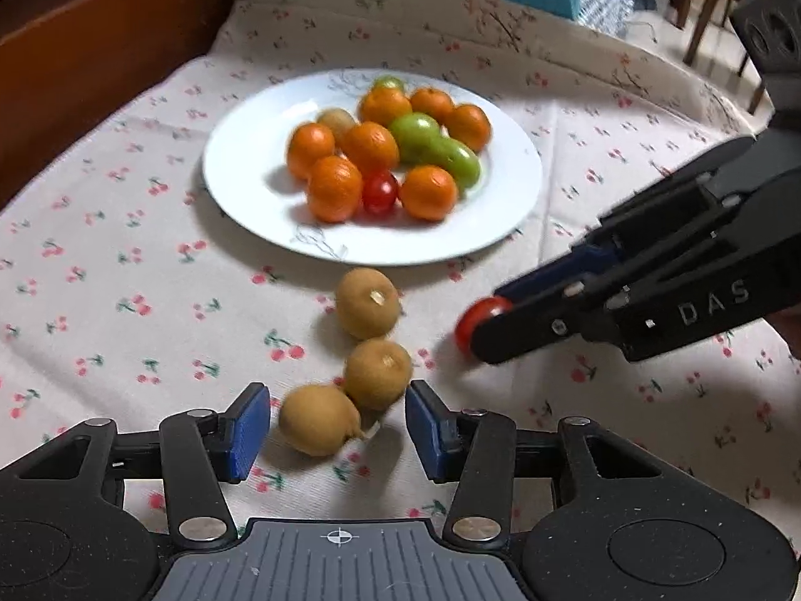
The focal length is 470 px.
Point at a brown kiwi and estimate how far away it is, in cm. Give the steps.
Position in the image: (369, 309)
Edge pixels: (335, 309), (398, 296)
Span in pixels = sqrt((398 - 335)^2 + (309 - 296)^2) = 64 px
True span ≈ 2.6 cm
Distance = focal length * true span / span in pixels = 470 * 2.6 / 64 = 19.1 cm
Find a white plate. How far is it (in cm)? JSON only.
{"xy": [247, 179], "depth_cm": 26.0}
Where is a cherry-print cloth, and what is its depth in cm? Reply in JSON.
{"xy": [112, 295], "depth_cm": 21.8}
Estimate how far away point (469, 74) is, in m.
0.355
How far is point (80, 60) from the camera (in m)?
0.302
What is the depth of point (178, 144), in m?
0.305
